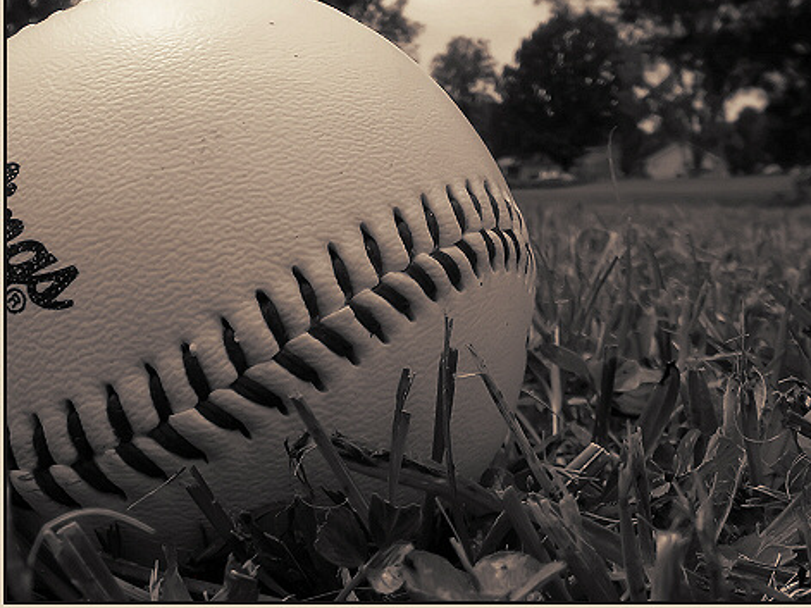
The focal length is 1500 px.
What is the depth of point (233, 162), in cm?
17.6
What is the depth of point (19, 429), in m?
0.172
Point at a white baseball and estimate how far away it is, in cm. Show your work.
Location: (238, 248)
Opposite edges: (11, 295), (507, 192)
Span in pixels = √((507 - 11)² + (295 - 192)²) = 507 px
Actual span ≈ 6.0 cm
Depth = focal length × actual span / span in pixels = 1500 × 6.0 / 507 = 17.8 cm
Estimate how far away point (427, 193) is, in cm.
18.8
